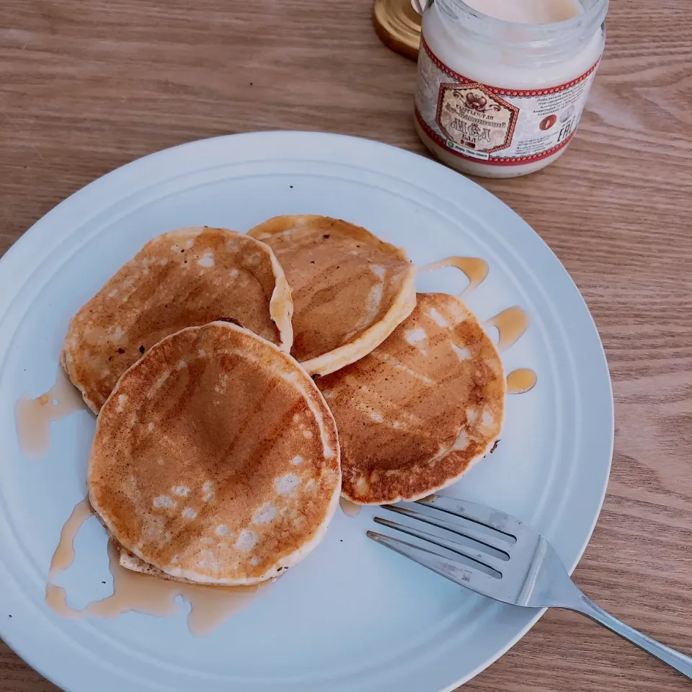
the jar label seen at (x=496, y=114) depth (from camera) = 18.6 inches
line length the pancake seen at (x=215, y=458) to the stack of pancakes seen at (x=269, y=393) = 1.3 inches
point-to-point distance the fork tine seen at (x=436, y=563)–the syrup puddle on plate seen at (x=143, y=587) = 4.3 inches
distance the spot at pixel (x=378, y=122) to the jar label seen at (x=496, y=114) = 3.7 inches
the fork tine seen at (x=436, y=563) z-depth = 15.9 inches
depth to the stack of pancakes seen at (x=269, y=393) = 16.0 inches
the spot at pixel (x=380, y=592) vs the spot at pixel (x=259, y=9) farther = The spot at pixel (x=259, y=9)
